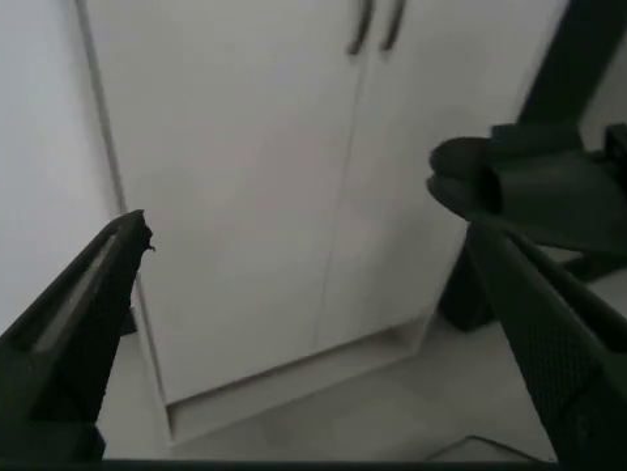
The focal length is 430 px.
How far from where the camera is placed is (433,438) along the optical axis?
71.8cm

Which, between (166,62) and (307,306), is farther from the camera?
(307,306)

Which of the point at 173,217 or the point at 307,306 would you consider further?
the point at 307,306

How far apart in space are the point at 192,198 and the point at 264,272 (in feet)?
0.463

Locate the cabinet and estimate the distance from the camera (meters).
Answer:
(251,170), 0.378 meters

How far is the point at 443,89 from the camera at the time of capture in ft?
1.471

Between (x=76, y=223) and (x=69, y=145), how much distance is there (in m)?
0.113

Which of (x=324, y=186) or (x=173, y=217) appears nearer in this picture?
(x=173, y=217)

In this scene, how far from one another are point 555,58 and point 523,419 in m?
0.590

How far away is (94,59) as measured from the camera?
0.846 ft

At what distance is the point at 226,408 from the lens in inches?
25.99

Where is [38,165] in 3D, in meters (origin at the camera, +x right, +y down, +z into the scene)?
(-0.340, -0.087, 0.495)

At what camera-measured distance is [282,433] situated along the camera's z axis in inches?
26.36

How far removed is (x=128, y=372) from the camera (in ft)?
2.242

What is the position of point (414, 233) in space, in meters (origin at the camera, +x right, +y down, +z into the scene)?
(0.132, -0.003, 0.576)

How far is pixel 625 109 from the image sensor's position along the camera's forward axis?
750 millimetres

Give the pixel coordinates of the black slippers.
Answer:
[551, 190]

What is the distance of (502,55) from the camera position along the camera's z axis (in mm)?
467

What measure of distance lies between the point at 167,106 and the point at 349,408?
1.959 feet
